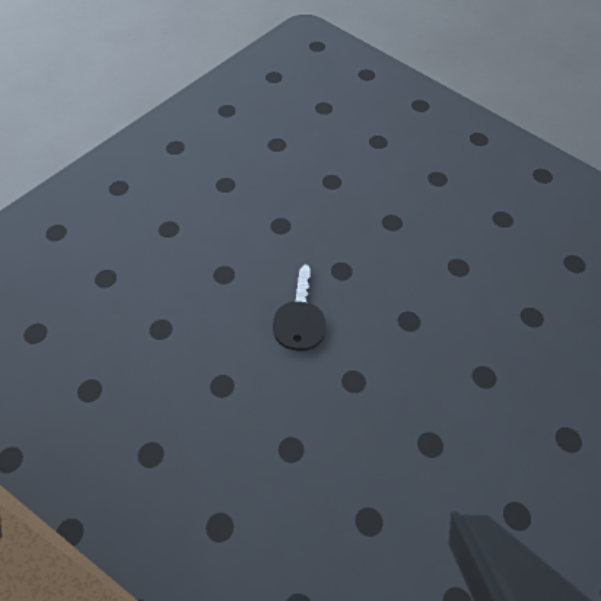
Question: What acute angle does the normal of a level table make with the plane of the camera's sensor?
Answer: 60 degrees

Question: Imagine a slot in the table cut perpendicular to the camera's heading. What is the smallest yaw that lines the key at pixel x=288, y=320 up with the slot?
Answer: 84 degrees

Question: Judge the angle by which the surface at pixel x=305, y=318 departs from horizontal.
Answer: 0 degrees

